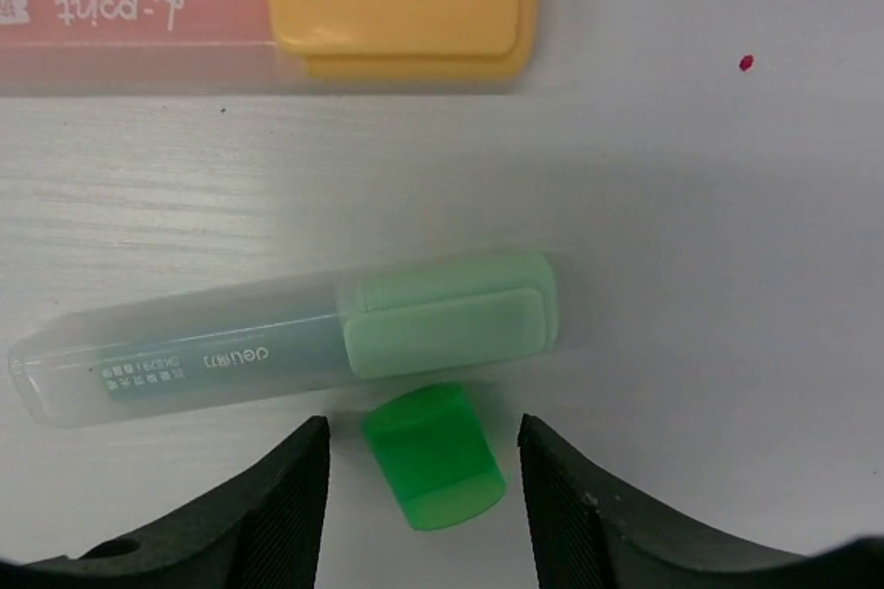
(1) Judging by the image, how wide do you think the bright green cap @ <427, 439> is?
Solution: 1.0 inches
